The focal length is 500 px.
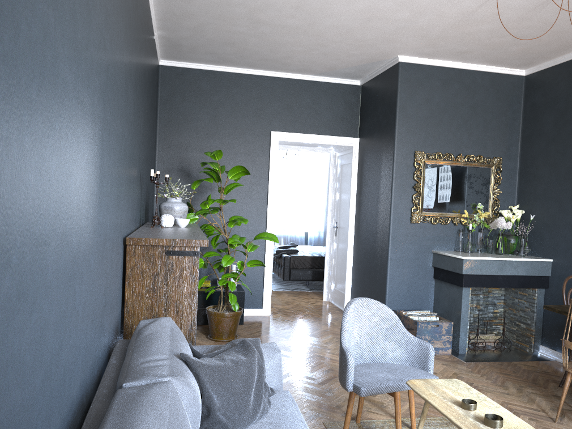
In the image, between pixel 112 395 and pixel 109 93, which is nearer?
pixel 112 395

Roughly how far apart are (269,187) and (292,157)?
4.81m

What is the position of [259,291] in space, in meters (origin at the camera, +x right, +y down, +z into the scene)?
(-0.33, 0.96, 6.23)

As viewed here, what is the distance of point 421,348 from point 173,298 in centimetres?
156

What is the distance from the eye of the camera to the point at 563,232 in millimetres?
4943

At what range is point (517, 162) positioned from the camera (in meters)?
5.64

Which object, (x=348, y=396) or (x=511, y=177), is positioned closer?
(x=348, y=396)

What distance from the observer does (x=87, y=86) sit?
1.59 metres

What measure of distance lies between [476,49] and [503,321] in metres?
2.93

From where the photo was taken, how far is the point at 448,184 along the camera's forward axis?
544 cm

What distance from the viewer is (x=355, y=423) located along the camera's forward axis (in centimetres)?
322

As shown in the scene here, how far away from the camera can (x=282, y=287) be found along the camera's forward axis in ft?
27.4

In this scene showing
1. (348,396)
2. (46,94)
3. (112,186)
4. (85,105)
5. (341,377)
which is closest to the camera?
(46,94)

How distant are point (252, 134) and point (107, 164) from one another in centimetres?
414

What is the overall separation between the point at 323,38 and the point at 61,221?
4039 mm

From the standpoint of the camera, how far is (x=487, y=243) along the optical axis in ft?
17.6

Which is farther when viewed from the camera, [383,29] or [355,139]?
[355,139]

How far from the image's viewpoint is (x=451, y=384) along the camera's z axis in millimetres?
2470

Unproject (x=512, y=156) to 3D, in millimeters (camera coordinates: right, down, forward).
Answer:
(2531, -650, 5621)

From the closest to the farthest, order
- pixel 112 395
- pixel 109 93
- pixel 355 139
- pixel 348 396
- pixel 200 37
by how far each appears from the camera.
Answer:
pixel 112 395
pixel 109 93
pixel 348 396
pixel 200 37
pixel 355 139

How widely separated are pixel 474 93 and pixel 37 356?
5352 mm

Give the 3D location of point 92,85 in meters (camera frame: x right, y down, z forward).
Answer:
(-0.64, -0.43, 1.67)

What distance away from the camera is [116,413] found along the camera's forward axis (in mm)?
1433
